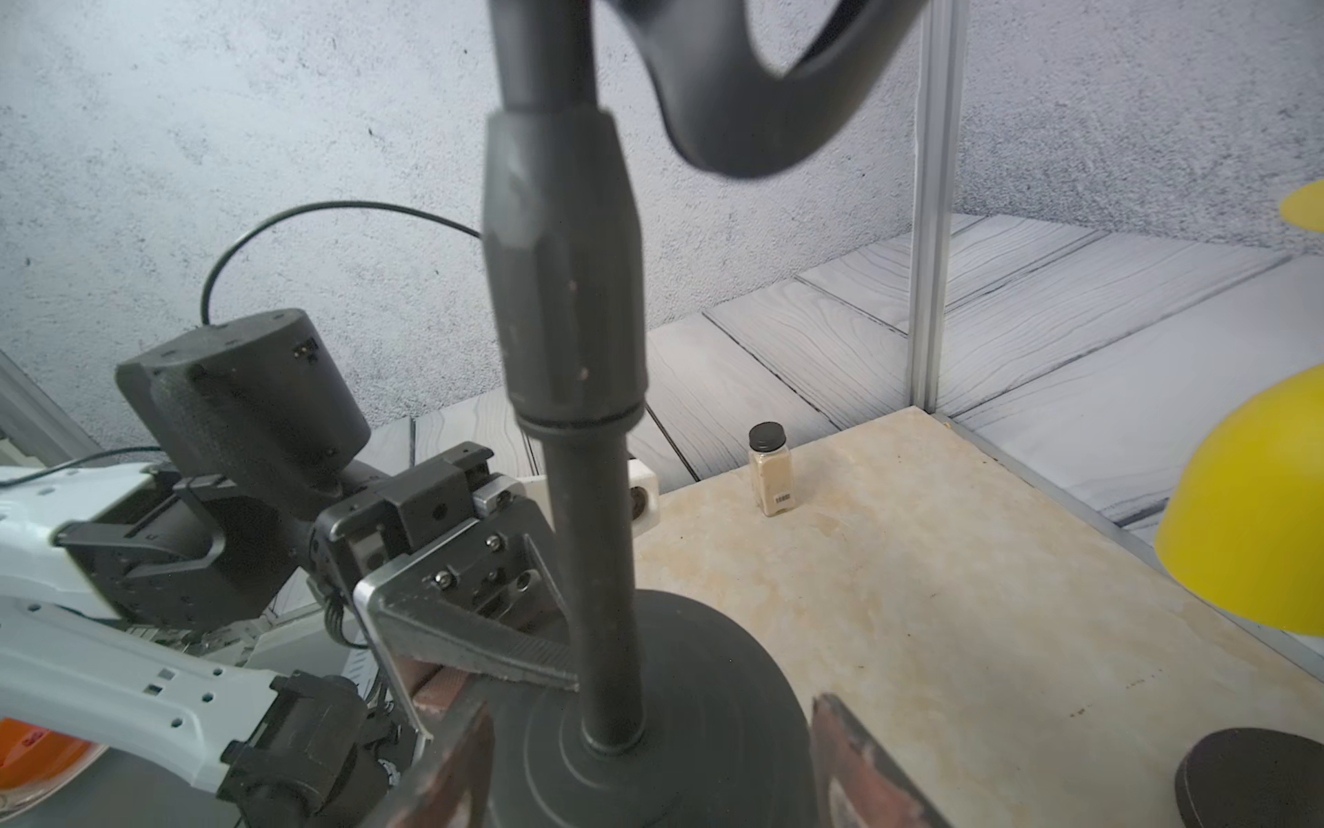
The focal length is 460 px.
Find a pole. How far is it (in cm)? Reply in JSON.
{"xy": [594, 536], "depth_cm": 9.2}
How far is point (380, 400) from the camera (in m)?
0.550
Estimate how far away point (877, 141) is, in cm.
54.5
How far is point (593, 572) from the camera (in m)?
0.096
